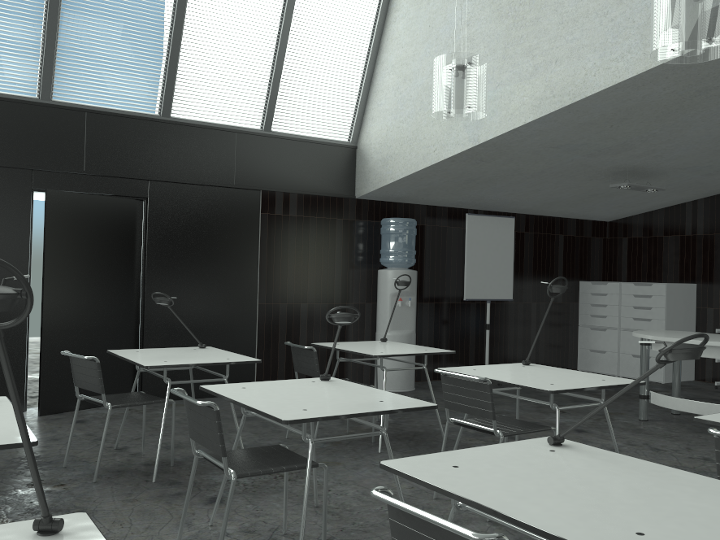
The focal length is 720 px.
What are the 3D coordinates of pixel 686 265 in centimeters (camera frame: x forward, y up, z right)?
(869, 5, 398)

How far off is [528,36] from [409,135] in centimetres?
161

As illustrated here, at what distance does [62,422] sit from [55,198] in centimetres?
177

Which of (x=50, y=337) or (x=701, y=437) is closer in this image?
(x=701, y=437)

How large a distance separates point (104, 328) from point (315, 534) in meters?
3.60

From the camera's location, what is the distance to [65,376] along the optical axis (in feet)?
19.5

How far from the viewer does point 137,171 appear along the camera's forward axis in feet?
21.0

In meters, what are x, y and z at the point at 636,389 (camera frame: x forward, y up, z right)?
(7.75, -1.30, 3.01)

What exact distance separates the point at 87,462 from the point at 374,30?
194 inches

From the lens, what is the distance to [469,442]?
516 centimetres

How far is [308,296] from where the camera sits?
7.28 metres

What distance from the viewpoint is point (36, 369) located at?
847 cm

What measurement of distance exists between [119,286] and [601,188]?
198 inches

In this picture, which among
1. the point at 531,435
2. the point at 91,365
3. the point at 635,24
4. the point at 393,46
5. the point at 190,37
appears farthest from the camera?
the point at 393,46

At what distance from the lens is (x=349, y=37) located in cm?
720

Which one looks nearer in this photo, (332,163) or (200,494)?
(200,494)

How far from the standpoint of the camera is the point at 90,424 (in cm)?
555

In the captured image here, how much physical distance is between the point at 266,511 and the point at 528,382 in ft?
4.80

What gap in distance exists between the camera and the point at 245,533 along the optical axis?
130 inches

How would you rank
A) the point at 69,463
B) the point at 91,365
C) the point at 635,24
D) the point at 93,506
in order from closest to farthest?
the point at 93,506 → the point at 91,365 → the point at 69,463 → the point at 635,24

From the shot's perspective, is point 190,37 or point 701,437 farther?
point 190,37

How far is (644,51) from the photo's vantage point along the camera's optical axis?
4.63 m

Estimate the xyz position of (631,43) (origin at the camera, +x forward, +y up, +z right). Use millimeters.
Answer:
(4723, 1498, 1794)
